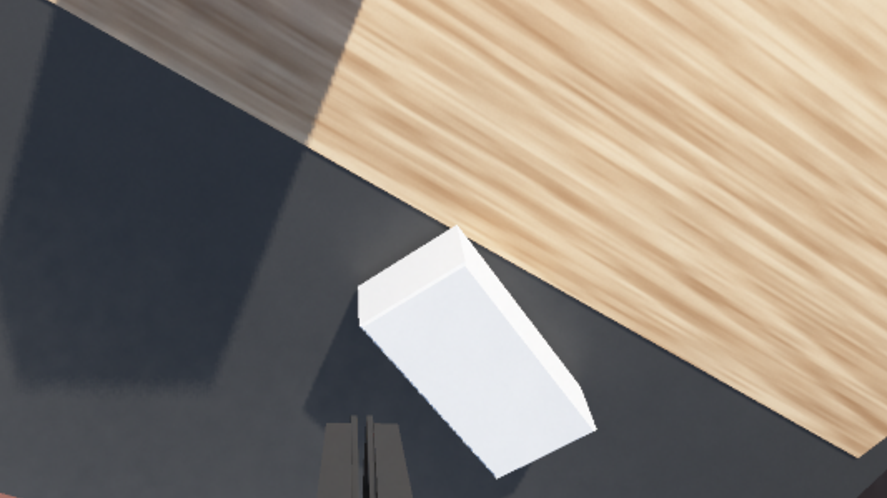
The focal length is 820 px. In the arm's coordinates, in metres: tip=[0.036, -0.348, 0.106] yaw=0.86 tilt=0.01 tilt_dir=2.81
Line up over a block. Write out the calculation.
Block: pixel (473, 353)
Spot straight below the gripper: (349, 47)
Gap right in the image ≈ 0.046 m
Gap up in the image ≈ -0.098 m
Image right, in the arm's axes = (cos(yaw), sin(yaw)) = (cos(0.86), sin(0.86)) = (0.652, 0.758)
Image up, in the arm's axes = (-sin(yaw), cos(yaw)) = (-0.758, 0.652)
Move = gap right × image right + gap up × image up = 0.046 × (0.652, 0.758) + (-0.098) × (-0.758, 0.652) = (0.104, -0.029) m
Target = tip + move = (0.036, -0.348) + (0.104, -0.029) = (0.140, -0.377) m
Distance to move = √(0.104² + (-0.029)²) = 0.108 m
Lined up before moving (within 0.02 m)? 0.108 ≥ 0.02, so no
